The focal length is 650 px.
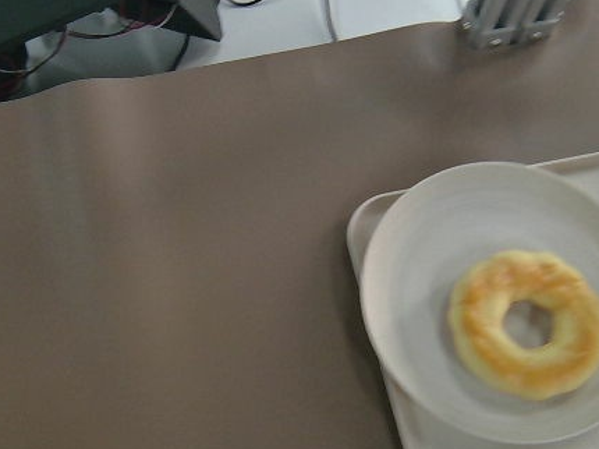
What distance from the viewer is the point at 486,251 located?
1.680 ft

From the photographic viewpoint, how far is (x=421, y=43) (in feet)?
1.867

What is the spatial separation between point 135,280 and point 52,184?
104 mm

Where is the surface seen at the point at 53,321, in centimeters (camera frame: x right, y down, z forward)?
(-18.3, 7.2, 47.3)

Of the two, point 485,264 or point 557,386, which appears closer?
point 557,386

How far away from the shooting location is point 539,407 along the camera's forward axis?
1.565 ft

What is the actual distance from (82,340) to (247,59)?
264mm

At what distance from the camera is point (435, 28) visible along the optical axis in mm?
574

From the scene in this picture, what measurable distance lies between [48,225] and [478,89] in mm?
368

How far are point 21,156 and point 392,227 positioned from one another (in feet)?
0.974

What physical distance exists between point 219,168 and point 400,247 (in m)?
0.156

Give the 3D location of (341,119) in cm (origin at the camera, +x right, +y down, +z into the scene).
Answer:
(3.4, -8.6, 53.8)

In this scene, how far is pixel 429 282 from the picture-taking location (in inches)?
19.51

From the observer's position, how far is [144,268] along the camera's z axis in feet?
1.603

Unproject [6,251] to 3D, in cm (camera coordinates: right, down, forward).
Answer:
(-22.4, 2.1, 48.7)

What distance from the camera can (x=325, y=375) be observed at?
0.467 meters

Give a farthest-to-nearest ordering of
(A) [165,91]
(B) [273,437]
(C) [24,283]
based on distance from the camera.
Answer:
(A) [165,91], (C) [24,283], (B) [273,437]

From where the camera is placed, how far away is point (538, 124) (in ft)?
1.820

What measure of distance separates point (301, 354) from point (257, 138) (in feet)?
0.585

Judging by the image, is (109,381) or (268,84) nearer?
(109,381)

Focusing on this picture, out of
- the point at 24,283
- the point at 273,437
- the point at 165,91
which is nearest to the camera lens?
the point at 273,437

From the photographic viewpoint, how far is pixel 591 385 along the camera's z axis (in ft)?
1.579

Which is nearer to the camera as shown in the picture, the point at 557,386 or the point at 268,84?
the point at 557,386
